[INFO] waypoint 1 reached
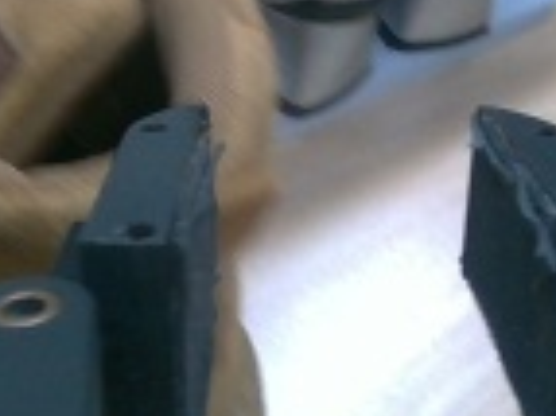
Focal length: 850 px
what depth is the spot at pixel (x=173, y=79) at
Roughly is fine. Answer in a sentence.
The estimated depth of the spot at pixel (x=173, y=79) from the camera is 0.16 m.
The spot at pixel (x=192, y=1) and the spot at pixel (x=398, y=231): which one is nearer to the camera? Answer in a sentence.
Out of the spot at pixel (x=192, y=1) and the spot at pixel (x=398, y=231), closest to the camera is the spot at pixel (x=192, y=1).
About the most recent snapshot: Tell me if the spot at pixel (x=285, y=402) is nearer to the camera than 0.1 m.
no
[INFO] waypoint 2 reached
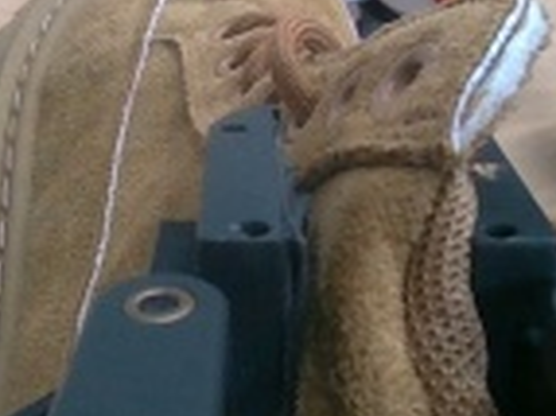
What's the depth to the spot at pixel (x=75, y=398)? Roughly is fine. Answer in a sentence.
The camera sees the spot at pixel (x=75, y=398) at a depth of 0.07 m.
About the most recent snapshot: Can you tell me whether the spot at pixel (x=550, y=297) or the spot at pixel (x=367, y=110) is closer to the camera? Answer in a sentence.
Between the spot at pixel (x=550, y=297) and the spot at pixel (x=367, y=110), the lens is nearest to the spot at pixel (x=550, y=297).
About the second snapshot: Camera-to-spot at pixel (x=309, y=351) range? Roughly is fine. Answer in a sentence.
From where the picture was taken, the spot at pixel (x=309, y=351) is about 0.09 m away.
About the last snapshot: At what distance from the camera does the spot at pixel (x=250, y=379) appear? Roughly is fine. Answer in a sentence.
Looking through the camera, the spot at pixel (x=250, y=379) is about 0.09 m away.
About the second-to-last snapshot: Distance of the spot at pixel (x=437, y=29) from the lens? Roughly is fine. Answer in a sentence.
The spot at pixel (x=437, y=29) lies at roughly 0.35 m from the camera.
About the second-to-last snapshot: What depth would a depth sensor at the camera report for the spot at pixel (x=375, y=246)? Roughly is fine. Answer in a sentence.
The depth of the spot at pixel (x=375, y=246) is 0.31 m.
